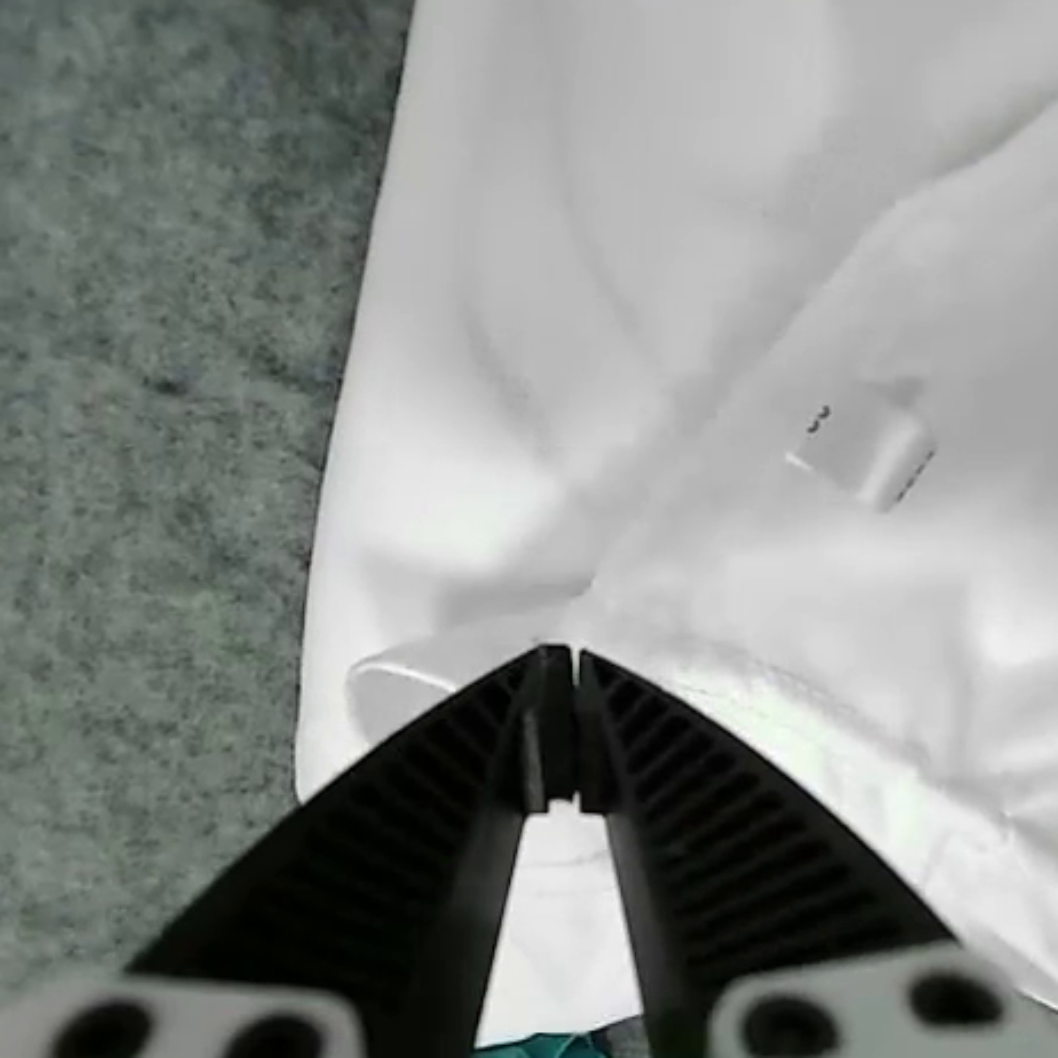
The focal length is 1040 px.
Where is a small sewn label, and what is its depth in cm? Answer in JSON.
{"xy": [864, 440], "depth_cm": 16.0}
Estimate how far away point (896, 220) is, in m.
0.155
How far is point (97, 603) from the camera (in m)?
0.198
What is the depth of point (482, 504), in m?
0.173
